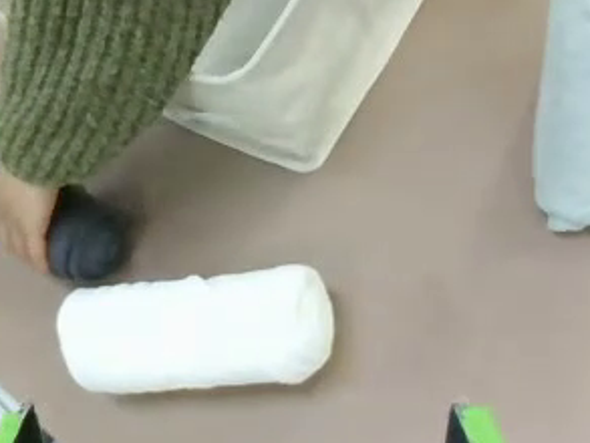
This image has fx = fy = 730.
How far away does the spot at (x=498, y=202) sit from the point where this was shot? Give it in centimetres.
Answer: 55.0 centimetres
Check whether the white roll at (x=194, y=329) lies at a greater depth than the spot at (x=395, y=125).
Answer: no
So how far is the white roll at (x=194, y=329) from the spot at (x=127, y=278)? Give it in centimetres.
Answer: 16.8 centimetres
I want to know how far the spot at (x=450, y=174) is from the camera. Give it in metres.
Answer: 0.576 metres
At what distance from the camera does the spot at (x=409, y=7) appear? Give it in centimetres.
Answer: 64.3 centimetres
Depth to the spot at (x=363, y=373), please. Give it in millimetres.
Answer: 538 millimetres
